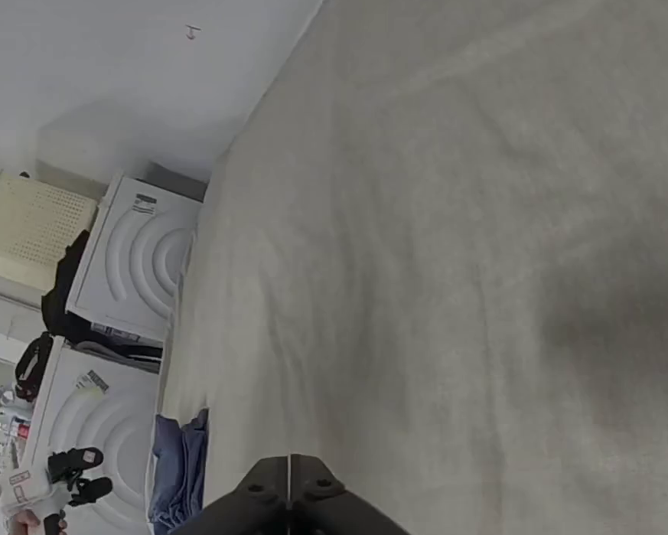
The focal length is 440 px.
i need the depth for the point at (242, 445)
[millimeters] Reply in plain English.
The point at (242, 445) sits 510 millimeters from the camera.
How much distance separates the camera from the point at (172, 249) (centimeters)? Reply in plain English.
The distance from the camera to the point at (172, 249) is 140.0 centimeters.
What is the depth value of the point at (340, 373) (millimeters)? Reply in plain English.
Along the camera's viewing axis, the point at (340, 373) is 368 millimeters out.
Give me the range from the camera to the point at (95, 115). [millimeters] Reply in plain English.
The point at (95, 115) sits 1324 millimeters from the camera.
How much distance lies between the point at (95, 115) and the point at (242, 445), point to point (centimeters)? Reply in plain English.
The point at (95, 115) and the point at (242, 445) sit about 133.6 centimeters from each other.
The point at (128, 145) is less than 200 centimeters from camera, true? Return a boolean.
True
